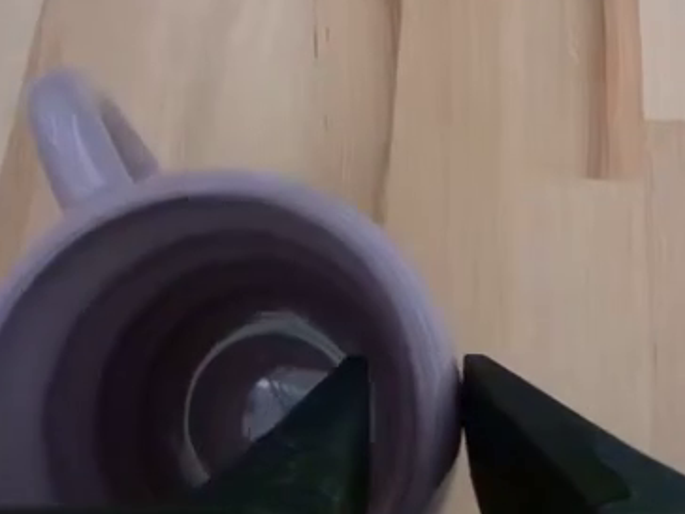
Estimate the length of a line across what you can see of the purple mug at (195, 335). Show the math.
Actual size ~ 7.6 cm
Opposite edges: (2, 285), (455, 404)
Size in the image = sqrt((455 - 2)**2 + (404 - 285)**2) = 468 px
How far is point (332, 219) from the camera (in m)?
0.10
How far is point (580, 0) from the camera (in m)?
0.24
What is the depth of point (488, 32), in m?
0.23
